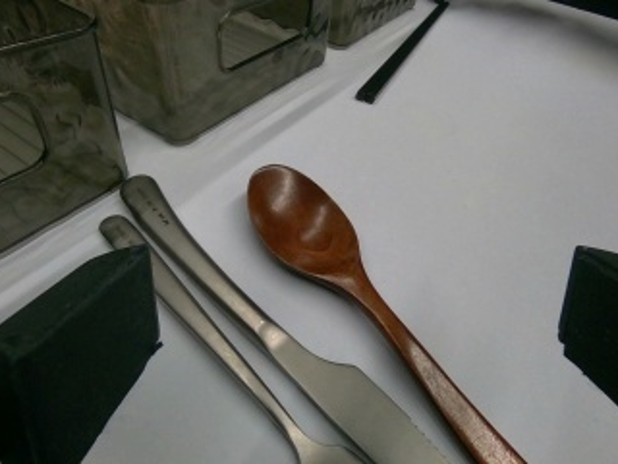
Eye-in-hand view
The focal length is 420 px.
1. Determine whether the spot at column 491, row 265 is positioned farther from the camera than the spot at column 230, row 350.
yes
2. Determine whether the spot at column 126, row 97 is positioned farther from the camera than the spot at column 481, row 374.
yes
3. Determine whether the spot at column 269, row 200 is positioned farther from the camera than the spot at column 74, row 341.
yes
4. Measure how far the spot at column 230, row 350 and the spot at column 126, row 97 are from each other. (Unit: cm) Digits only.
16.0
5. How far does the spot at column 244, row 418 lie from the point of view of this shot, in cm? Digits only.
14.4
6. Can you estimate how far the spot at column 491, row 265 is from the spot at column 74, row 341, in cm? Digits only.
18.6
